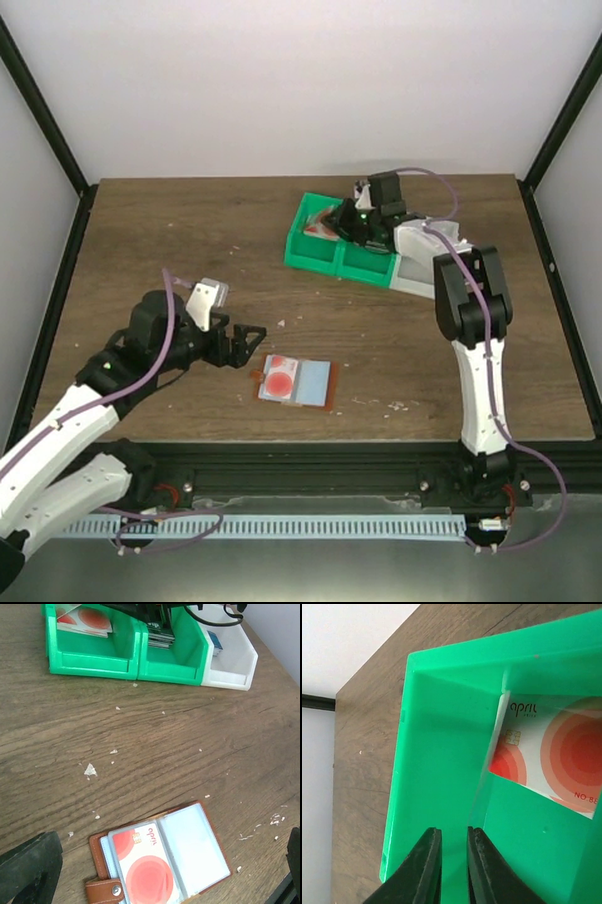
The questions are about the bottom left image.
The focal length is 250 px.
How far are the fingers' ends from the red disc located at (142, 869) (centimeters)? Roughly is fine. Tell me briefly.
The separation between the fingertips and the red disc located at (142, 869) measures 19cm.
